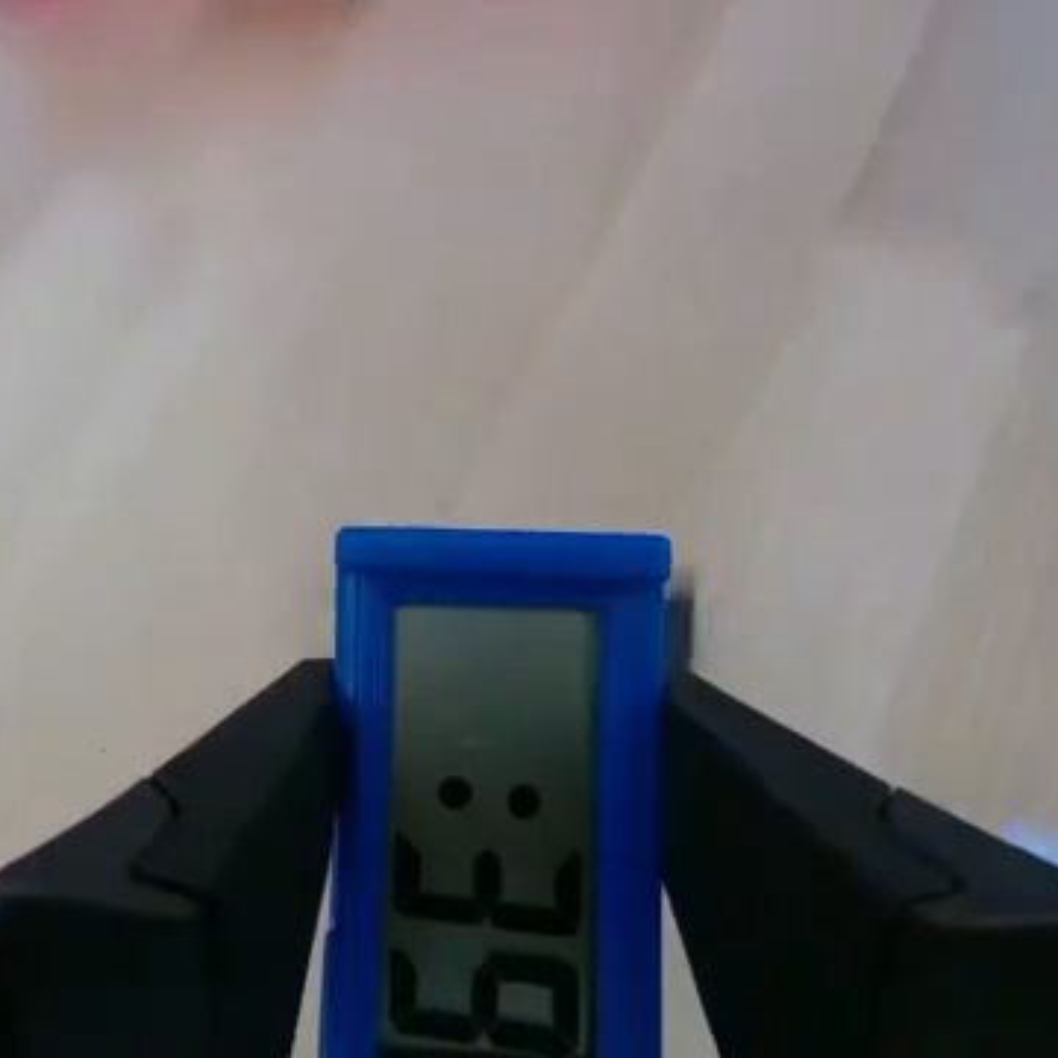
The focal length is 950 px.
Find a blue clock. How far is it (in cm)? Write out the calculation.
Location: (495, 936)
Edge pixels: (346, 792), (655, 798)
Size in pixels = √((655 − 346)² + (798 − 792)²) = 309 px
Real size ≈ 3.1 cm
Distance = focal length × real size / size in pixels = 950 × 3.1 / 309 = 9.5 cm
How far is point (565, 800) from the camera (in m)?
0.096
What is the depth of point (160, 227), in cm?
24.6
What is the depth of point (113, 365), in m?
0.232
